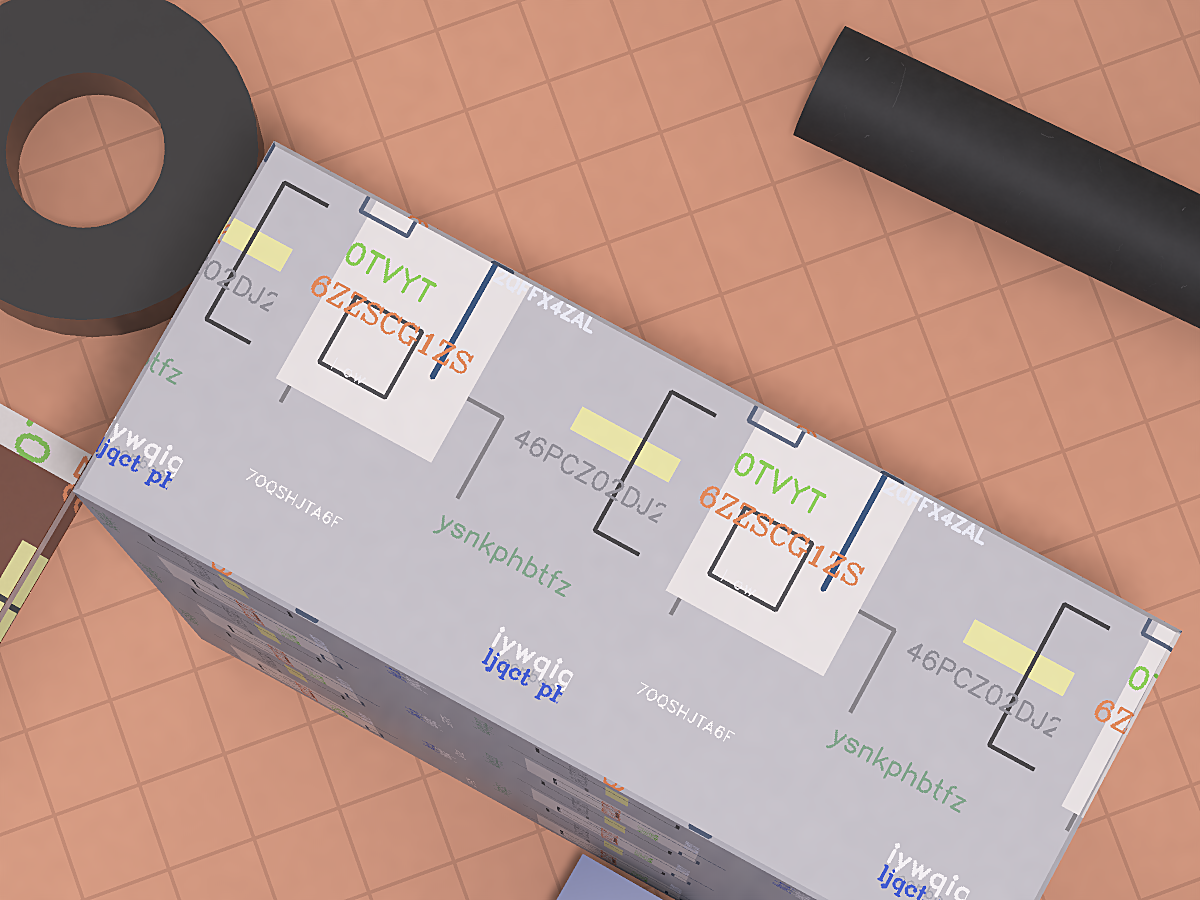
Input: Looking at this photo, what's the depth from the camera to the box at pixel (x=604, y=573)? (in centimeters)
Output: about 63.1 centimetres
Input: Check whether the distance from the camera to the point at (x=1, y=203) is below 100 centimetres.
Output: yes
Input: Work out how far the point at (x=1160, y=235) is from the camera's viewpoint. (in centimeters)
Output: about 82.8 centimetres
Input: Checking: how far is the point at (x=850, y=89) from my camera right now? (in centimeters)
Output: about 83.2 centimetres
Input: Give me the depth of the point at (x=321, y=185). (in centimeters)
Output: about 64.0 centimetres
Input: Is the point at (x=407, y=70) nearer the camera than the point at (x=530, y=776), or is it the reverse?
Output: the point at (x=530, y=776)
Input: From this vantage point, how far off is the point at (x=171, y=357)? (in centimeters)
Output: about 63.6 centimetres
